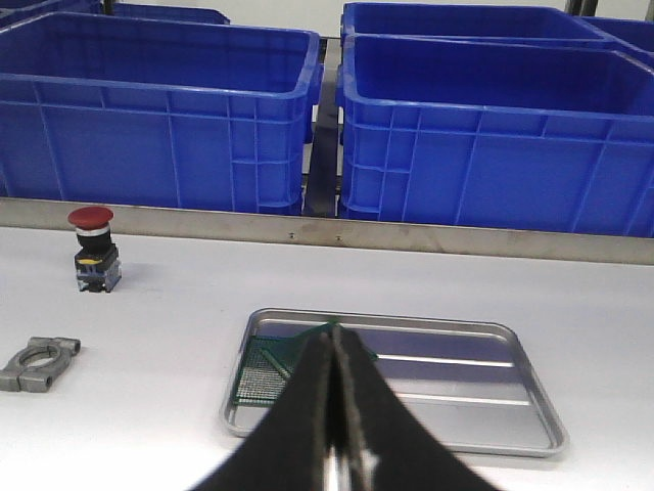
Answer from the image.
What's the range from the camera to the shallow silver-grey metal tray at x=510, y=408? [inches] Looks like 14.6 inches.
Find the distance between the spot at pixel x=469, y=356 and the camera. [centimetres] The depth is 42.5 centimetres.
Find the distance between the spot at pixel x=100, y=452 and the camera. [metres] Roughly 0.322 metres from the viewpoint.
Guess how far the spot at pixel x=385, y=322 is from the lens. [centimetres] About 46.0 centimetres from the camera.
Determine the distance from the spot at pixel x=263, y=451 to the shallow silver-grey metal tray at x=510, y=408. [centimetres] My estimate is 34.8 centimetres.
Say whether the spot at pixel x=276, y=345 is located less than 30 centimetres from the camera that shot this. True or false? False.
